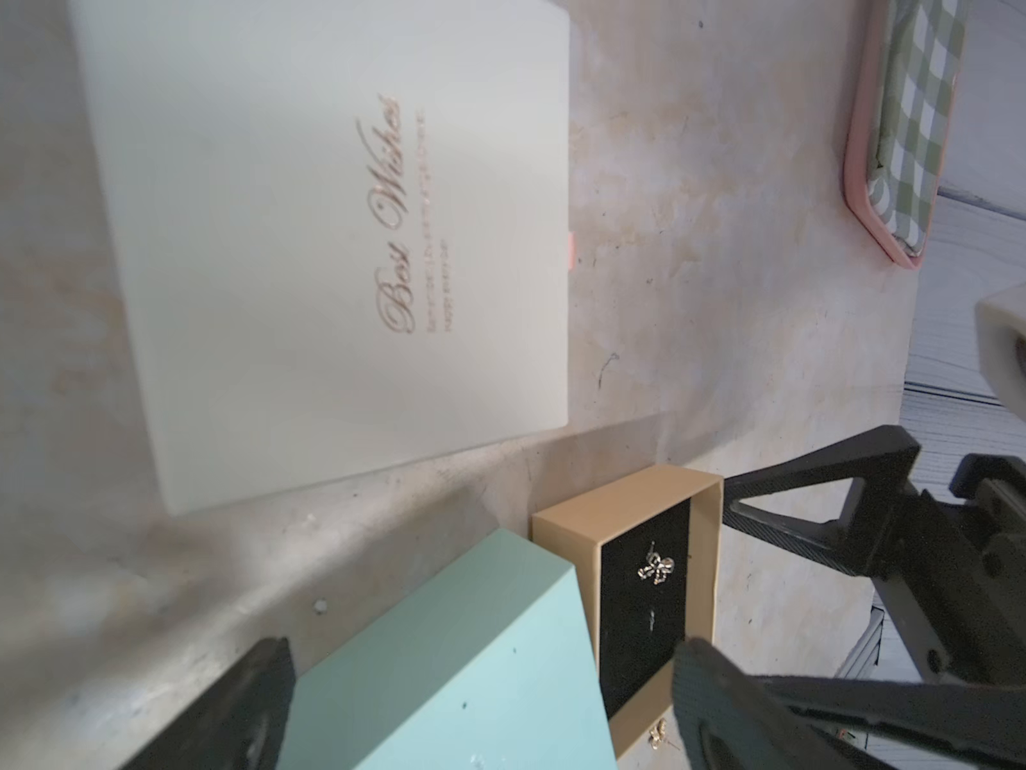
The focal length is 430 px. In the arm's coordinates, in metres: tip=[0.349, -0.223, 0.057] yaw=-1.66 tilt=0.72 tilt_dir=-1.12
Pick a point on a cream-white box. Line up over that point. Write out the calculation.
Cream-white box: at (307, 235)
Going straight down, the gripper lands at: (384, 573)
Error right in the picture ≈ -0.028 m
Error up in the picture ≈ 0.080 m
Picture right, in the arm's axes = (cos(yaw), sin(yaw)) = (cos(-1.66), sin(-1.66)) = (-0.089, -0.996)
Picture up, in the arm's axes = (-sin(yaw), cos(yaw)) = (0.996, -0.089)
Move = error right × picture right + error up × picture up = -0.028 × (-0.089, -0.996) + 0.080 × (0.996, -0.089) = (0.082, 0.021) m
Target = tip + move = (0.349, -0.223) + (0.082, 0.021) = (0.431, -0.202) m
Length of the move = √(0.082² + 0.021²) = 0.085 m
Lined up already (within 0.02 m)? 0.085 ≥ 0.02, so no
